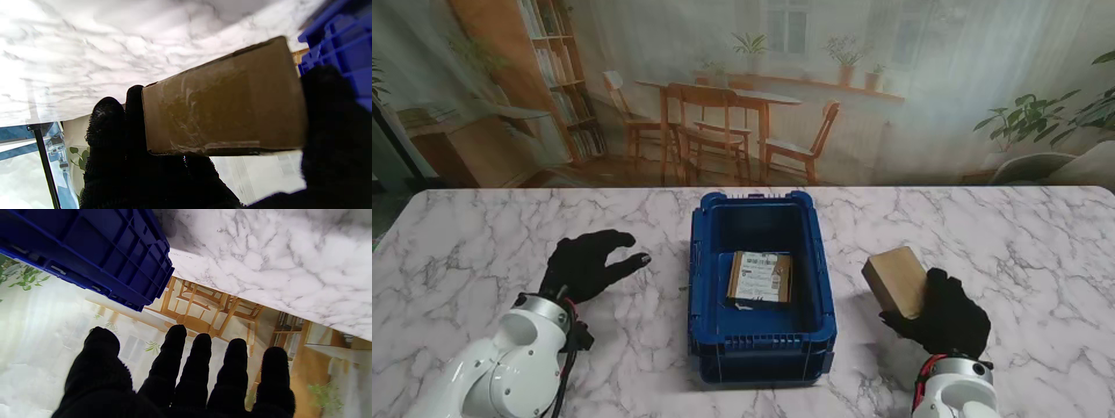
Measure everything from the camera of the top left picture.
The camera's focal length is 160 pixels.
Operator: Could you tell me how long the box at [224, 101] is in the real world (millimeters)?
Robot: 75 millimetres
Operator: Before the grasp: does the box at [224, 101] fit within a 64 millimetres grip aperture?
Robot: yep
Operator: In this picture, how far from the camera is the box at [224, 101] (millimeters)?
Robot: 68 millimetres
